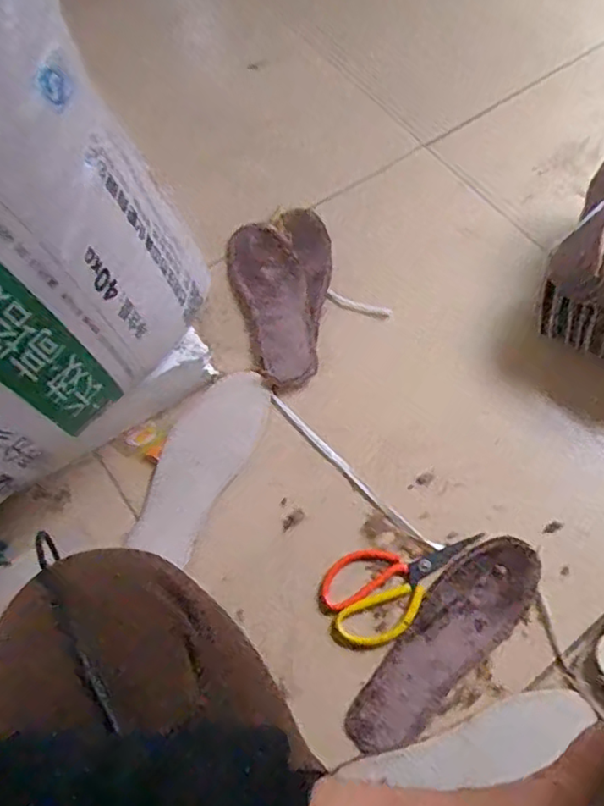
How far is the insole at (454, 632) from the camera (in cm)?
59.5
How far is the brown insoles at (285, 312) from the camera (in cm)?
76.2
